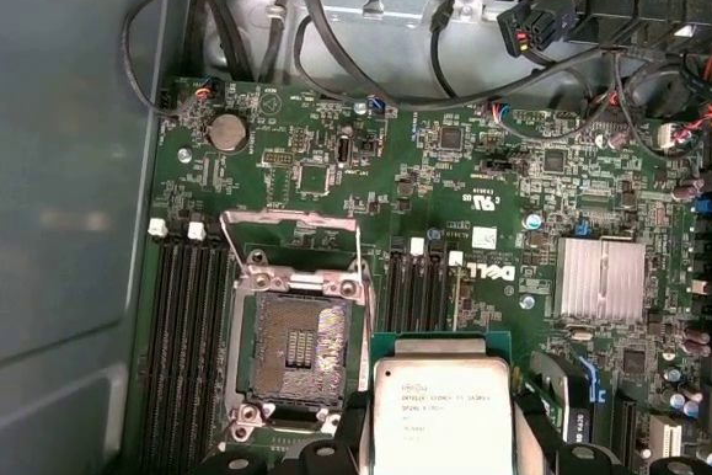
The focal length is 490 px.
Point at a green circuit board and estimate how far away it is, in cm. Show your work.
Position in the image: (431, 177)
Edge pixels: (224, 89), (689, 318)
Apparent span = sqrt((689 - 224)**2 + (318 - 89)**2) = 518 px
True span ~ 28.8 cm
Distance from the camera = focal length * true span / apparent span = 490 * 28.8 / 518 = 27.2 cm
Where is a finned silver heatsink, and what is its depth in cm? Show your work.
Position in the image: (599, 271)
Edge pixels: (557, 277), (643, 282)
Apparent span = sqrt((643 - 557)**2 + (282 - 277)**2) = 86 px
True span ~ 4.5 cm
Distance from the camera = focal length * true span / apparent span = 490 * 4.5 / 86 = 25.6 cm
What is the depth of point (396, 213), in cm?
26.8
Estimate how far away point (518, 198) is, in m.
0.269
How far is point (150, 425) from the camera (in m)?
0.259
